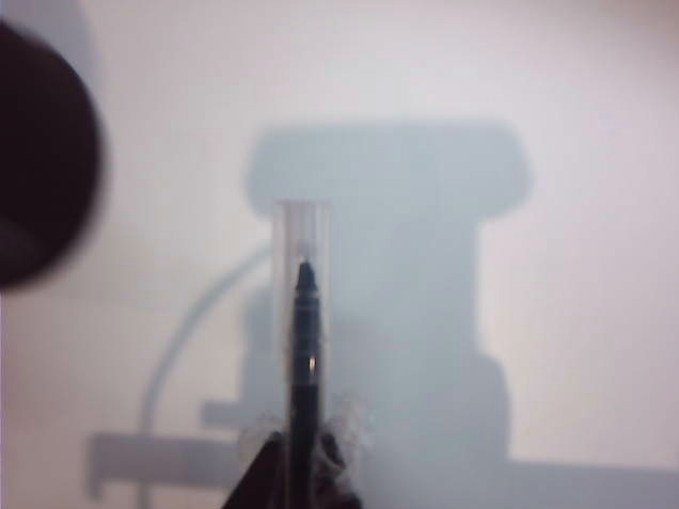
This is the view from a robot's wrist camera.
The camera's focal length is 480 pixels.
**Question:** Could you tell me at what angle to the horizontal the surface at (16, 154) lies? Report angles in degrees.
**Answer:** 30

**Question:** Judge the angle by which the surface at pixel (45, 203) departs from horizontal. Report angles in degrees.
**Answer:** 49

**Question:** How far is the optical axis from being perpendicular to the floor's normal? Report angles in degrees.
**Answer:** 81

